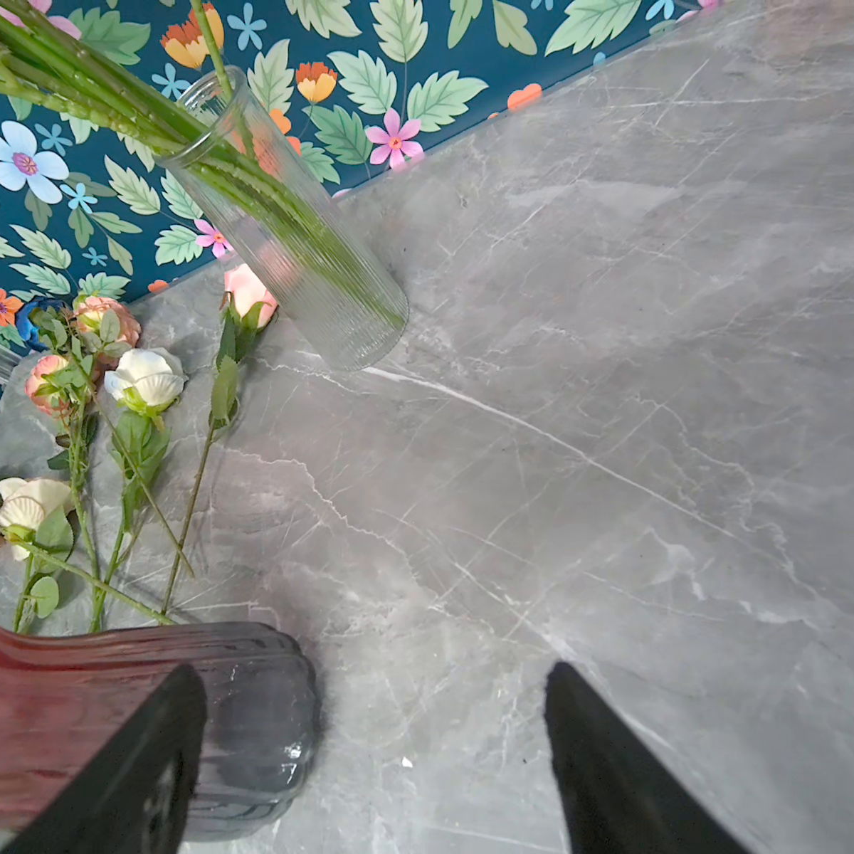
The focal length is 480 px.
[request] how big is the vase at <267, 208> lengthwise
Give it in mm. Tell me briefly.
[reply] 212 millimeters, roughly.
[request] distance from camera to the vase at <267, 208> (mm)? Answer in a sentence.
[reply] The depth is 297 millimeters.
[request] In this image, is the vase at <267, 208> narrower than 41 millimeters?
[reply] No
